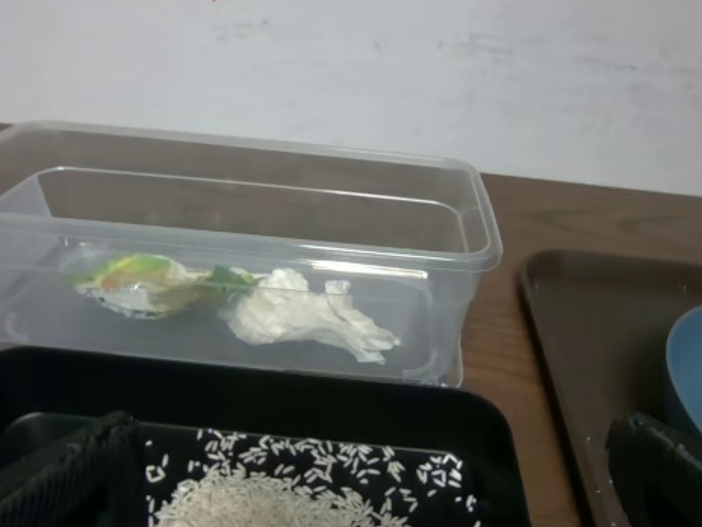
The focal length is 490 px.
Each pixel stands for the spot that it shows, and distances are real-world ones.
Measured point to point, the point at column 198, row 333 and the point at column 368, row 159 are 7 inches apart.
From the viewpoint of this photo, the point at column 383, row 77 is 22 inches away.
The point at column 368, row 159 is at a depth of 14 inches.
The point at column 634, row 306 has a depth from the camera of 15 inches.
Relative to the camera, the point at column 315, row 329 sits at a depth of 11 inches.
